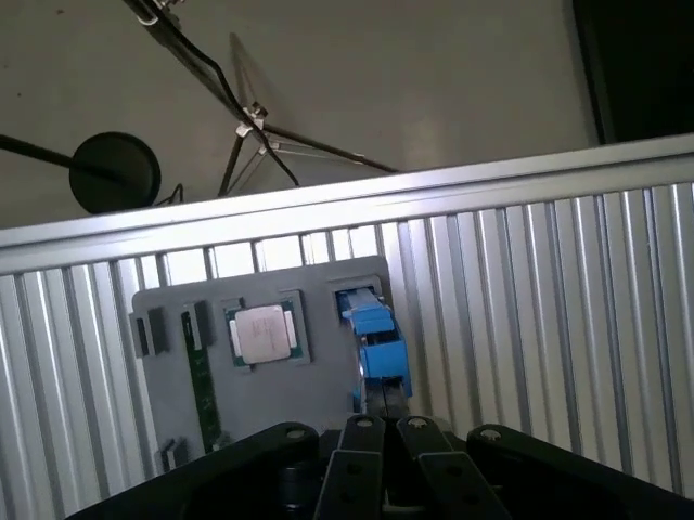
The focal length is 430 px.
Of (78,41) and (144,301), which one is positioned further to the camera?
(78,41)

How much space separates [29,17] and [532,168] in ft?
5.03

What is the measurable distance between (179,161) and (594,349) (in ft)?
3.78

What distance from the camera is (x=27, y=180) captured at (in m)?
1.21

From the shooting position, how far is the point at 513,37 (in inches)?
48.31

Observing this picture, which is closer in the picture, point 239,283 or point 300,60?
point 239,283

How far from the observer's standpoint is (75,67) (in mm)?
1234

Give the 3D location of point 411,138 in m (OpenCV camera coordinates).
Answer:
(0.184, -0.362, 1.216)

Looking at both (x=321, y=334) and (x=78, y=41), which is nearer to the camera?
(x=321, y=334)

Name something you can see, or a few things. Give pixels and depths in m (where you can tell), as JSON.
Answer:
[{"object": "blue strip", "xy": [375, 339]}, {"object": "square silver processor chip", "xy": [264, 333], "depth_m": 0.341}, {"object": "green memory stick", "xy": [198, 379], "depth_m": 0.338}]

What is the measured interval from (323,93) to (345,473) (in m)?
1.27

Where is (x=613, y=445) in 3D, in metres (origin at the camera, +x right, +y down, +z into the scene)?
(0.222, 0.150, 0.354)

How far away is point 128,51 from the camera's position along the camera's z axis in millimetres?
1235

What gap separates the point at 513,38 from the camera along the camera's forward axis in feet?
4.02

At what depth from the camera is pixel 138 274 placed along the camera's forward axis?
14.11 inches

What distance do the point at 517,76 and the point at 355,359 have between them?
3.835 ft

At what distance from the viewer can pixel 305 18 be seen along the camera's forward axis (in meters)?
1.25

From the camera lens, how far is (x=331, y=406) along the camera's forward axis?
34.9cm
